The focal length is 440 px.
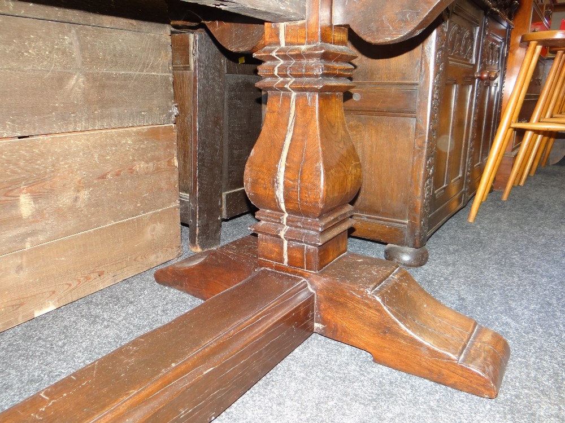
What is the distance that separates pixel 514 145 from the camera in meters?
2.59

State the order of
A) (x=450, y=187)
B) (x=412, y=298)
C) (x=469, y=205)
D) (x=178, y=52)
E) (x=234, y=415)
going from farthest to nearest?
1. (x=469, y=205)
2. (x=450, y=187)
3. (x=178, y=52)
4. (x=412, y=298)
5. (x=234, y=415)

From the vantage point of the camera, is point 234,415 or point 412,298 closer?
point 234,415

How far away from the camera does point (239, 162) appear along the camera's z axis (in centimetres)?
158

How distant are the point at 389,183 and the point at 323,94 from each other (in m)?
0.61

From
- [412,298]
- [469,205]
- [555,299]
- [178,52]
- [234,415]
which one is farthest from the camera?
[469,205]

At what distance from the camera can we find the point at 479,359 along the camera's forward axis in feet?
2.52

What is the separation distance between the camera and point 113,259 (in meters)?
1.17

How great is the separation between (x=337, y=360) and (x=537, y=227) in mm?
1258

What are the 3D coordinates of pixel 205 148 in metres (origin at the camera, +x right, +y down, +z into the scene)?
(-0.24, -0.20, 1.39)

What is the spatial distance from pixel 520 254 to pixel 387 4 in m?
1.04

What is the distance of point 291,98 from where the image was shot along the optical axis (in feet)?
2.73

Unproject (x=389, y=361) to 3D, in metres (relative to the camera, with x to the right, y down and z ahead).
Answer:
(0.20, 0.28, 0.83)

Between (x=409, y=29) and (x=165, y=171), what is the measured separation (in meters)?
0.79

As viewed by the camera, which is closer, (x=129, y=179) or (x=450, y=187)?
(x=129, y=179)

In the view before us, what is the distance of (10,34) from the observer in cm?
88

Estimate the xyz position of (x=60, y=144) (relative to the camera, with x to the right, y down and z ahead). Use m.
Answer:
(-0.50, -0.15, 1.00)

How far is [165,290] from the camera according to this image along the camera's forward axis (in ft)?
3.79

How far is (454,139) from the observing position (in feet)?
5.13

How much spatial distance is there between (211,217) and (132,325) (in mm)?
536

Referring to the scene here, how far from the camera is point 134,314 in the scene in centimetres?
104

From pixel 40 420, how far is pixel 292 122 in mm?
605

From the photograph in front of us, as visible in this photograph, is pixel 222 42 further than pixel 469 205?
No
